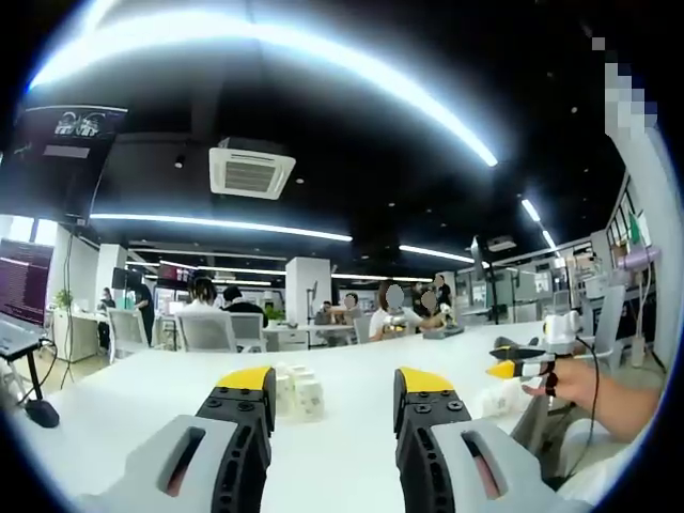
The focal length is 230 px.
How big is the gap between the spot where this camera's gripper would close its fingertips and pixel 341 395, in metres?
0.505

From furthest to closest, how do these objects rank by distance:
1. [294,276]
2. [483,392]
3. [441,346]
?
[294,276] > [441,346] > [483,392]

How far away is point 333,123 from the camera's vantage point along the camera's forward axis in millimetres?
2091

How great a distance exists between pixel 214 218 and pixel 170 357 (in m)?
3.741

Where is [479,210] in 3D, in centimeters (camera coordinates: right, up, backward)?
(263.5, 106.4, -358.4)

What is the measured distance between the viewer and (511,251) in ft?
15.534

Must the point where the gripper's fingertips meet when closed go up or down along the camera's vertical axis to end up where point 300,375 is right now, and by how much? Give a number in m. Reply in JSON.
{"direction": "down", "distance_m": 0.197}

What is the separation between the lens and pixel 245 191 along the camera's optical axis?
270.4cm

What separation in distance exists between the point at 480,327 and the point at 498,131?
2.233 m

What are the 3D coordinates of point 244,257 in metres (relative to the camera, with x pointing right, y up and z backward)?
(-2.545, 0.252, -5.678)

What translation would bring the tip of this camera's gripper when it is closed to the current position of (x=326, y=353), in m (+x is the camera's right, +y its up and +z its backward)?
(-0.070, -0.433, -1.075)

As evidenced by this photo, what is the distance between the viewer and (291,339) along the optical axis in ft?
10.036

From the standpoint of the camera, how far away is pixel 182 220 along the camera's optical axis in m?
3.502

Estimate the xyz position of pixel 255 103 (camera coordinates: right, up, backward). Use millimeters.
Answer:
(-847, 1656, -1740)

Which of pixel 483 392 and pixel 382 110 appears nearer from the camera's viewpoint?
pixel 483 392

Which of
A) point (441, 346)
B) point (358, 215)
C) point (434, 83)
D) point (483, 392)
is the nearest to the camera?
point (483, 392)

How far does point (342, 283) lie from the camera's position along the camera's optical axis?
5.589 meters

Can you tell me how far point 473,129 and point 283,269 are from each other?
5.363 metres

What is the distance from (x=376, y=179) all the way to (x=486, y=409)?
10.270 feet

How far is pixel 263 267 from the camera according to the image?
19.290ft

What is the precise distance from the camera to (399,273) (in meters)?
5.482

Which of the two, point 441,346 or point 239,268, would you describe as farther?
point 239,268

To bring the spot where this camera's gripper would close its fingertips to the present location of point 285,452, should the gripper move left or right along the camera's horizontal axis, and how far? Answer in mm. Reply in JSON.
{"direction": "left", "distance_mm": 81}

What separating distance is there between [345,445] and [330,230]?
4417 millimetres

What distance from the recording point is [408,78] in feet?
4.671

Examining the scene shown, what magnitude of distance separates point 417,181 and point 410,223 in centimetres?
132.3

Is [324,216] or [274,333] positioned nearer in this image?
[274,333]
